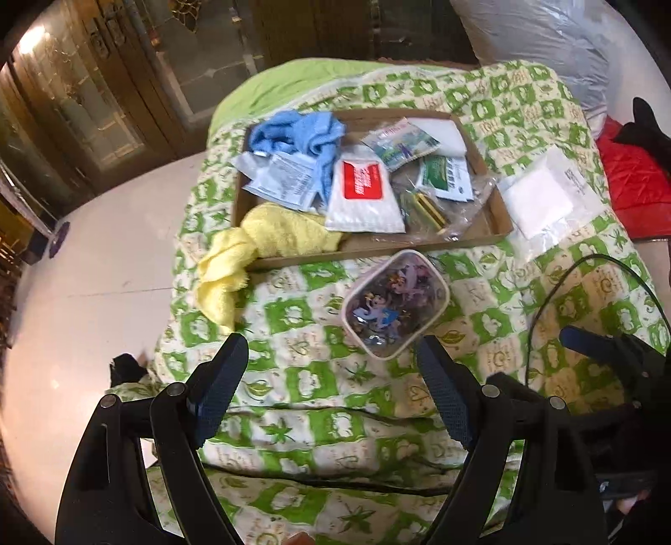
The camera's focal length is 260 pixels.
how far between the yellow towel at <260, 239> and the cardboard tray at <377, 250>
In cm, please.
11.0 cm

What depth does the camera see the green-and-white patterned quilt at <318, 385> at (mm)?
209 mm

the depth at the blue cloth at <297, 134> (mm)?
267 mm

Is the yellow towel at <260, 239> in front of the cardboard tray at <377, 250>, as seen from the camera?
Yep

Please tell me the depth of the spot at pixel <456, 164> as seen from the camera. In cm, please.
26.5 cm

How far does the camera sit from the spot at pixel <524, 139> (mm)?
261 mm

